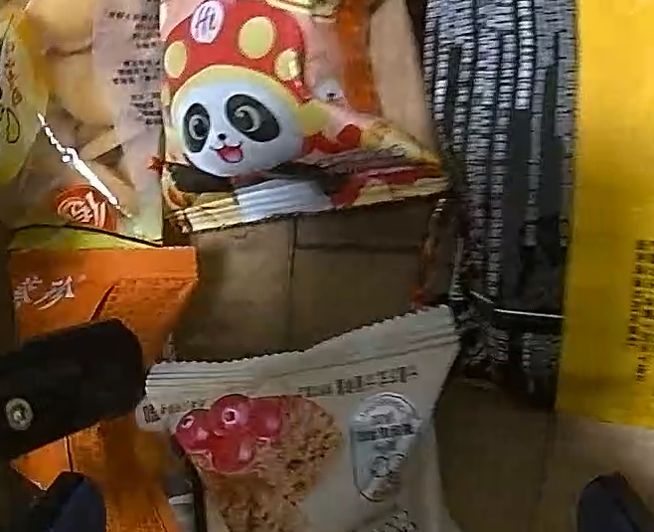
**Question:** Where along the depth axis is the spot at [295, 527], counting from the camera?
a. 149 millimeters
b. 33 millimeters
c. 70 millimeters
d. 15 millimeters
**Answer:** a.

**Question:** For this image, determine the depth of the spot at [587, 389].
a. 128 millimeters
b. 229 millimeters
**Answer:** a.

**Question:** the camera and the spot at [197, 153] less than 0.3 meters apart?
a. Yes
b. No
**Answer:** a.

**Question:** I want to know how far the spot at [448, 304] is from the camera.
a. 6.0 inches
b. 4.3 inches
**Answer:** a.

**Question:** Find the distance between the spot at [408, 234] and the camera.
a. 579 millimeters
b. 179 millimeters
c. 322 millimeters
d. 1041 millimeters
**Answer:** b.

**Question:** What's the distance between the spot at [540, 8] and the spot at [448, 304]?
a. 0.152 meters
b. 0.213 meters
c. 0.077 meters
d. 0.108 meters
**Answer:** c.

